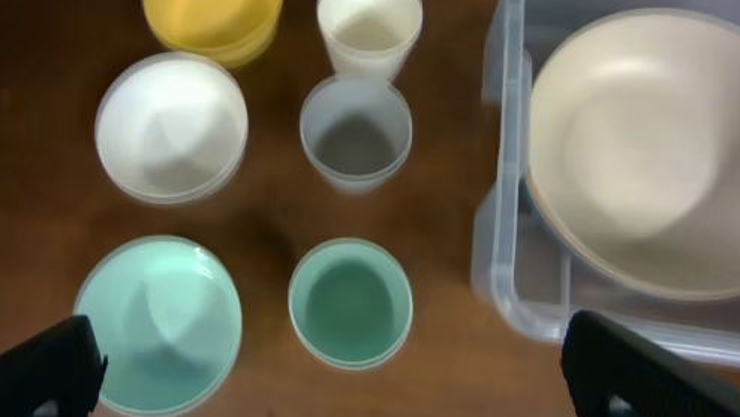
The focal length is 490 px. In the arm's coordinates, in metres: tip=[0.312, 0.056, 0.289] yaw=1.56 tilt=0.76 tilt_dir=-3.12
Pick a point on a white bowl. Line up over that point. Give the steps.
White bowl: pixel (171, 119)
Spot straight below the gripper: (348, 324)
Offset right in the picture: about -0.155 m
Offset up in the picture: about 0.169 m
Picture right, in the arm's axes = (cos(yaw), sin(yaw)) = (cos(1.56), sin(1.56)) = (0.011, 1.000)
Picture up, in the arm's axes = (-sin(yaw), cos(yaw)) = (-1.000, 0.011)
Move = offset right * picture right + offset up * picture up = -0.155 * (0.011, 1.000) + 0.169 * (-1.000, 0.011) = (-0.171, -0.153) m
New position = tip + move = (0.312, 0.056) + (-0.171, -0.153) = (0.141, -0.097) m
Length of the move = sqrt((-0.171)^2 + (-0.153)^2) = 0.229 m
Already lined up (within 0.02 m)? 0.229 >= 0.02, so no
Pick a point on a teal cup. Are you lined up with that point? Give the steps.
Teal cup: pixel (351, 293)
Spot straight below the gripper: (348, 324)
Offset right in the picture: about 0.002 m
Offset up in the picture: about 0.023 m
Picture right, in the arm's axes = (cos(yaw), sin(yaw)) = (cos(1.56), sin(1.56)) = (0.011, 1.000)
Picture up, in the arm's axes = (-sin(yaw), cos(yaw)) = (-1.000, 0.011)
Move = offset right * picture right + offset up * picture up = 0.002 * (0.011, 1.000) + 0.023 * (-1.000, 0.011) = (-0.023, 0.002) m
New position = tip + move = (0.312, 0.056) + (-0.023, 0.002) = (0.289, 0.058) m
Length of the move = sqrt((-0.023)^2 + 0.002^2) = 0.023 m
Lined up (within 0.02 m)? 0.023 >= 0.02, so no
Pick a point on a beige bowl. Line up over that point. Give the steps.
Beige bowl: pixel (673, 128)
Spot straight below the gripper: (348, 324)
Offset right in the picture: about 0.261 m
Offset up in the picture: about 0.151 m
Picture right, in the arm's axes = (cos(yaw), sin(yaw)) = (cos(1.56), sin(1.56)) = (0.011, 1.000)
Picture up, in the arm's axes = (-sin(yaw), cos(yaw)) = (-1.000, 0.011)
Move = offset right * picture right + offset up * picture up = 0.261 * (0.011, 1.000) + 0.151 * (-1.000, 0.011) = (-0.148, 0.263) m
New position = tip + move = (0.312, 0.056) + (-0.148, 0.263) = (0.164, 0.319) m
Length of the move = sqrt((-0.148)^2 + 0.263^2) = 0.302 m
Already lined up (within 0.02 m)? 0.302 >= 0.02, so no
